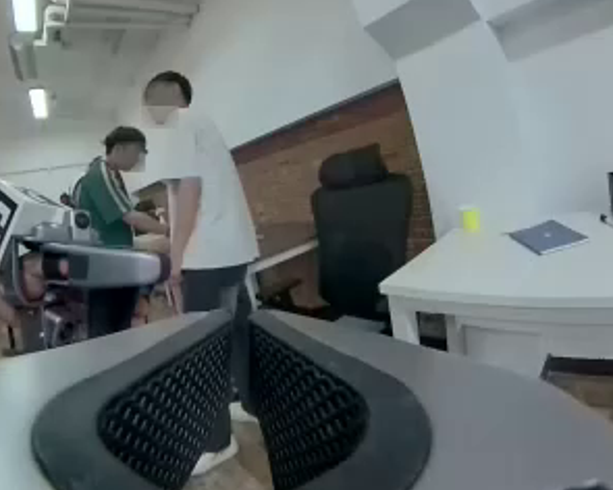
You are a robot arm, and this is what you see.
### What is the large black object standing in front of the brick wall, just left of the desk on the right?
An office chair

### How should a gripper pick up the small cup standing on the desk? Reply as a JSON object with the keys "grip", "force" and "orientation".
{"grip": "around the sides", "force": "gentle", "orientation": "keep upright"}

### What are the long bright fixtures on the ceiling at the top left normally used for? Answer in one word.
Lighting

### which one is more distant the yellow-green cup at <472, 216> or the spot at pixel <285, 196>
It's the spot at pixel <285, 196>.

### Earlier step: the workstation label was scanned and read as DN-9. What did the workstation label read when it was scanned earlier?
DN-9

